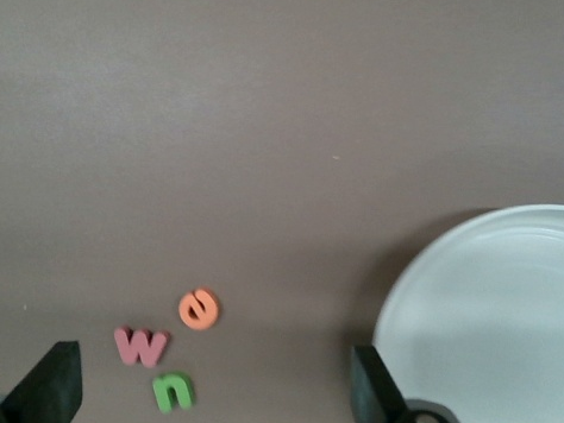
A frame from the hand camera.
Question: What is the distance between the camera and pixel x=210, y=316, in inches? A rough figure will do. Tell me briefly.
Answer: The camera is separated from pixel x=210, y=316 by 12 inches.

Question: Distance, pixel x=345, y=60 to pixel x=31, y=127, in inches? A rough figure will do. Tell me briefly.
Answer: The segment joining pixel x=345, y=60 and pixel x=31, y=127 has a length of 9 inches.

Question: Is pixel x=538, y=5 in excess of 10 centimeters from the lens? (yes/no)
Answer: Yes.

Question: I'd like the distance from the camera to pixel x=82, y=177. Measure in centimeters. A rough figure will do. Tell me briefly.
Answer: In this image, the depth of pixel x=82, y=177 is roughly 31 centimeters.

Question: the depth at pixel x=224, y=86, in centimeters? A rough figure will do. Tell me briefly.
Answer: The estimated depth of pixel x=224, y=86 from the camera is 30 centimeters.

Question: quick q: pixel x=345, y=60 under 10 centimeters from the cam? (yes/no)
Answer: No.

